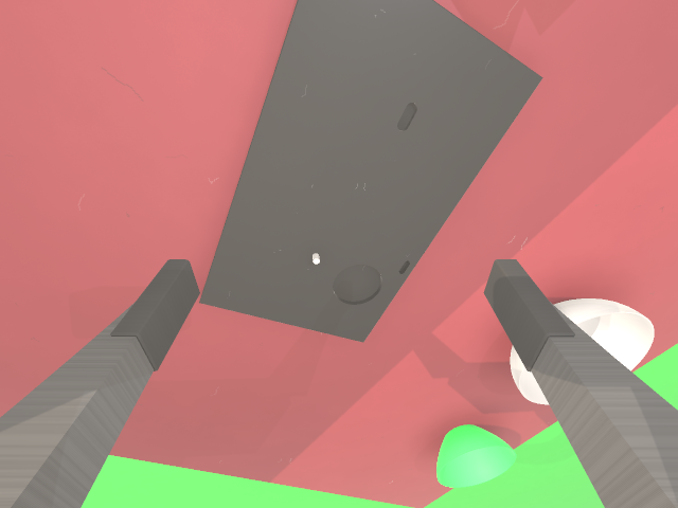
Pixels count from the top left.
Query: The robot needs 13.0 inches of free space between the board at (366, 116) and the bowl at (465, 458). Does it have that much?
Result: no
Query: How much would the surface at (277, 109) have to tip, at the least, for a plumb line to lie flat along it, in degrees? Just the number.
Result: 90
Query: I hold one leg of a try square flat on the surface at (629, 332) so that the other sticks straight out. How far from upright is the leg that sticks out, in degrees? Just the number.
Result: 69
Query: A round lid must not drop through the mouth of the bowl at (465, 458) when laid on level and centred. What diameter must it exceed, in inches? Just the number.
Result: 3.5
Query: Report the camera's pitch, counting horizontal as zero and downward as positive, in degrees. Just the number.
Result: 57
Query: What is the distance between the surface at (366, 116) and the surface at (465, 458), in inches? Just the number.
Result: 16.9
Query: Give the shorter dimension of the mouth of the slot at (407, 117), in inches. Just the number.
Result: 0.3
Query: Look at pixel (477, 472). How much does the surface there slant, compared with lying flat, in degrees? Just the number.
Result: 63
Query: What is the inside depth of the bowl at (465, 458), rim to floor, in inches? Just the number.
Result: 1.4
